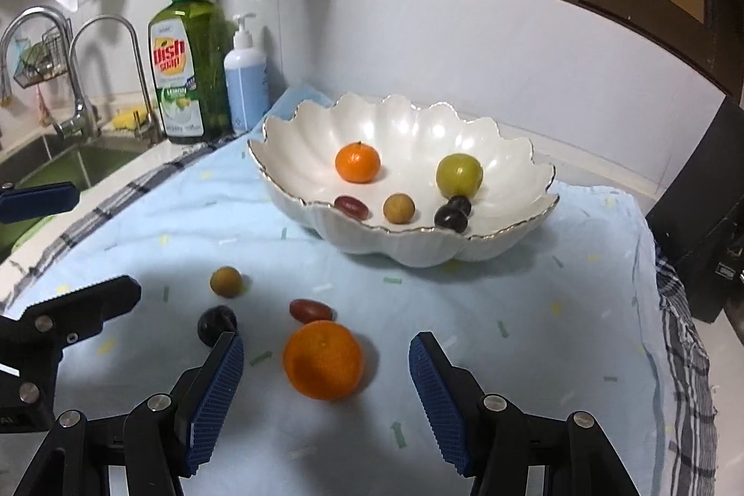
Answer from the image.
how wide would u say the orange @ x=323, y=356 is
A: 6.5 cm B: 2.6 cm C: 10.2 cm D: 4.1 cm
D
